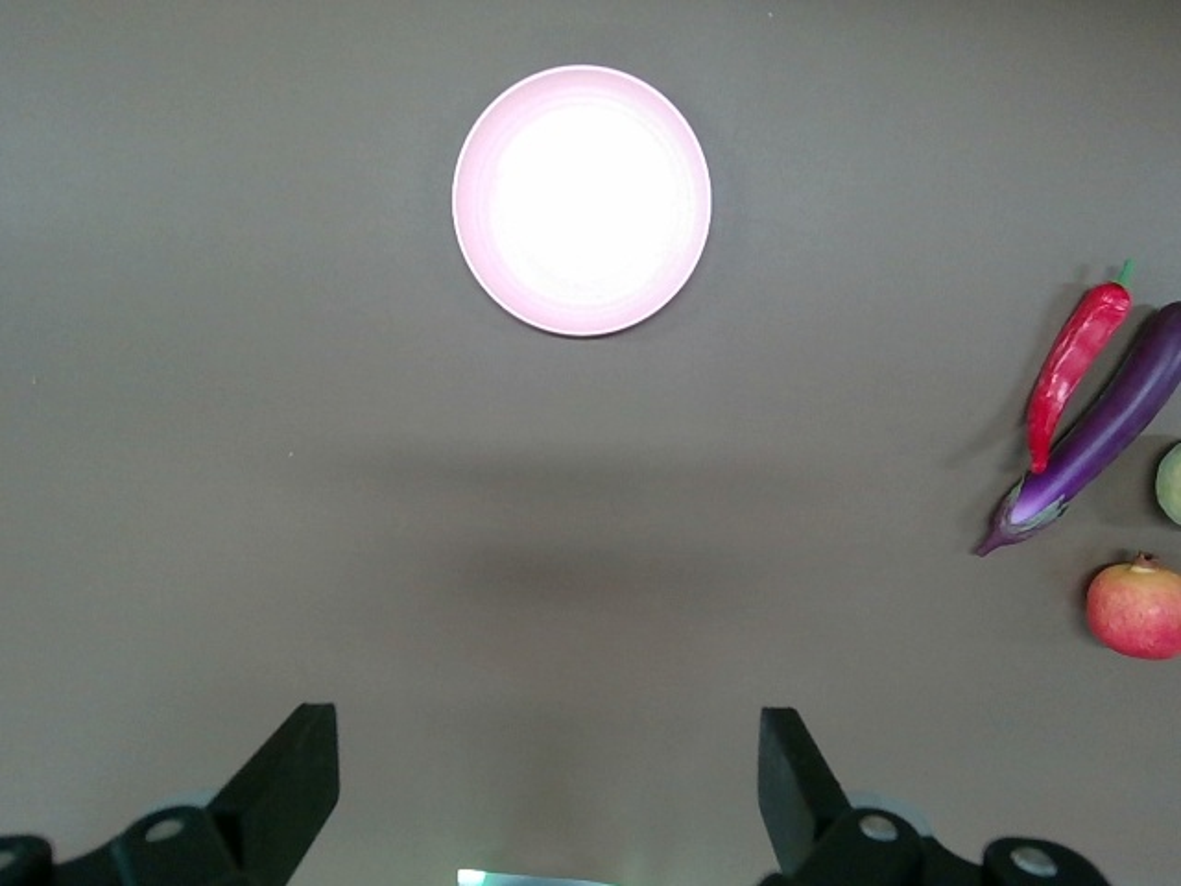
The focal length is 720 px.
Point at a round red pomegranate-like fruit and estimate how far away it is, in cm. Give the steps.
Pixel: (1133, 608)
Opposite edges: (1133, 562), (1133, 656)
Size in pixels = 656 - 562 = 94 px
Physical size ~ 7.6 cm
Distance from the camera = focal length * physical size / size in pixels = 720 * 7.6 / 94 = 58.2 cm
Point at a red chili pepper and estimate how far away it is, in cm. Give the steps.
Pixel: (1071, 368)
Opposite edges: (1027, 447), (1116, 281)
Size in pixels = sqrt((1116 - 1027)**2 + (447 - 281)**2) = 188 px
Physical size ~ 14.4 cm
Distance from the camera = focal length * physical size / size in pixels = 720 * 14.4 / 188 = 55.1 cm
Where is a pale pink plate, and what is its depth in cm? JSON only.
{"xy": [582, 200], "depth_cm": 55.5}
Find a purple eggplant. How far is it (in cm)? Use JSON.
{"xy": [1093, 436], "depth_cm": 57.1}
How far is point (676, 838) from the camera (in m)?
0.678
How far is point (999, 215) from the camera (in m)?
0.561
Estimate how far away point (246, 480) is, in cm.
61.4
